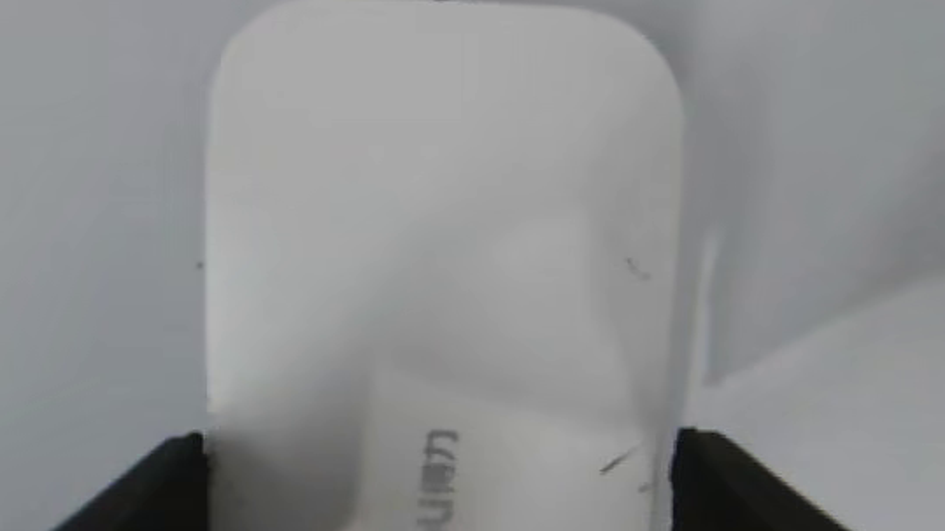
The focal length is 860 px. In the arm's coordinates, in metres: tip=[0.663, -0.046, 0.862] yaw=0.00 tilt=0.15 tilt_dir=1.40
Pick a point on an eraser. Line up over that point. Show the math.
Eraser: pixel (437, 272)
Spot straight below the gripper: (441, 490)
Gap right in the picture ~ 0.000 m
Gap up in the picture ~ 0.032 m
Picture right, in the arm's axes = (cos(yaw), sin(yaw)) = (cos(0.00), sin(0.00)) = (1.000, 0.000)
Picture up, in the arm's axes = (-sin(yaw), cos(yaw)) = (0.000, 1.000)
Move = gap right * picture right + gap up * picture up = 0.000 * (1.000, 0.000) + 0.032 * (0.000, 1.000) = (0.000, 0.032) m
Goal = tip + move = (0.663, -0.046) + (0.000, 0.032) = (0.663, -0.014) m
Length of the move = sqrt(0.000**2 + 0.032**2) = 0.032 m
Already lined up (within 0.02 m)? 0.032 >= 0.02, so no
